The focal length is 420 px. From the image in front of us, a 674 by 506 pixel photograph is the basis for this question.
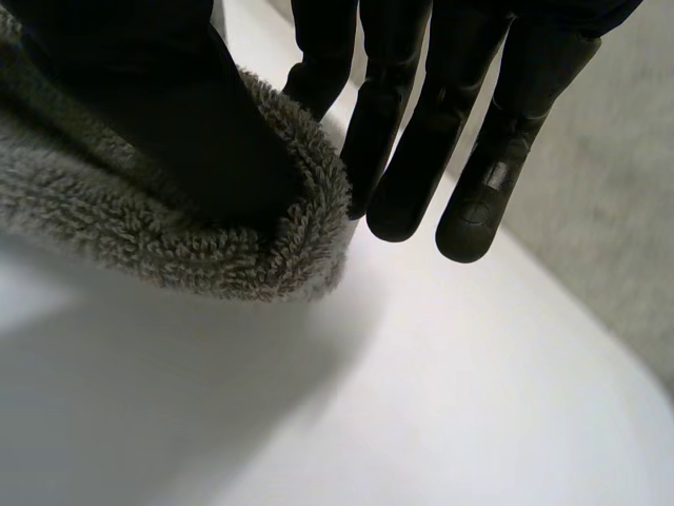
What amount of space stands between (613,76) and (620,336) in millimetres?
363

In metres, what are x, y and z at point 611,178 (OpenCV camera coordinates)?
(0.377, -0.096, 0.557)

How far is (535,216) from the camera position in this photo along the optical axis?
61.1 centimetres

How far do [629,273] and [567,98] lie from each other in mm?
258

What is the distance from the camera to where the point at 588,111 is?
0.550m

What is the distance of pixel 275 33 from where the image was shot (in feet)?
2.022

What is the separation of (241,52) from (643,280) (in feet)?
2.017

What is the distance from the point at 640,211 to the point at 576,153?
11.3 centimetres

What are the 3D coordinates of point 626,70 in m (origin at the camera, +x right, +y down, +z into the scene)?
(0.372, -0.228, 0.522)

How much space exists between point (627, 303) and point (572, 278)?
3.04 inches

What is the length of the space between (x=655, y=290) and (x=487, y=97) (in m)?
0.355

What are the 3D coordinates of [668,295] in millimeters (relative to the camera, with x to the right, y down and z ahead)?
(458, 63, 562)

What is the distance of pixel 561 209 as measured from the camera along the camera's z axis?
0.593 m

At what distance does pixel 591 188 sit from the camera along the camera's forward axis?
57.1 cm

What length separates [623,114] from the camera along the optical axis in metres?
0.534

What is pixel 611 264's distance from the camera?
58.3 cm

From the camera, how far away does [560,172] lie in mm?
582

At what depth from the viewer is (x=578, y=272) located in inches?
23.80
